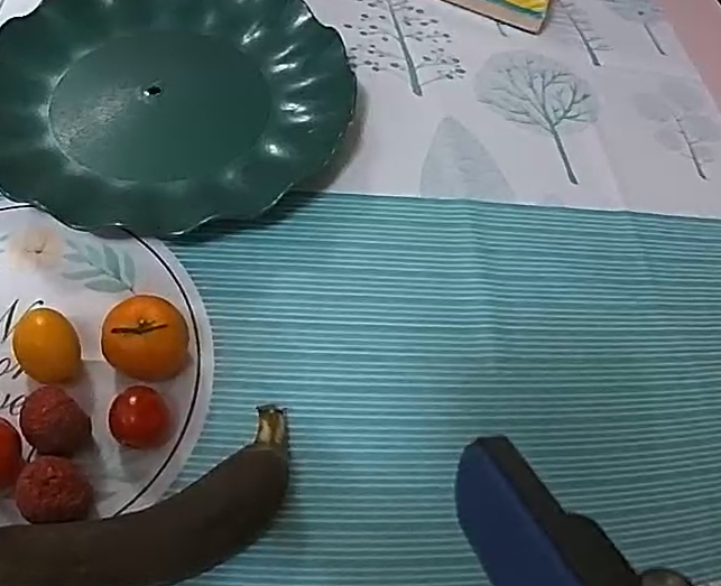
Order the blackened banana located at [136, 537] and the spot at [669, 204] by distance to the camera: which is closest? The blackened banana located at [136, 537]
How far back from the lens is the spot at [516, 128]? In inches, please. About 17.5 in
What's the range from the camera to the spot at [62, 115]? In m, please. About 0.381 m
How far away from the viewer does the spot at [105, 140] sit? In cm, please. About 37.6 cm
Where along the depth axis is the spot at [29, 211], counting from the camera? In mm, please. About 348 mm
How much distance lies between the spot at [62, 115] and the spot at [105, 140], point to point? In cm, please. About 3.7 cm
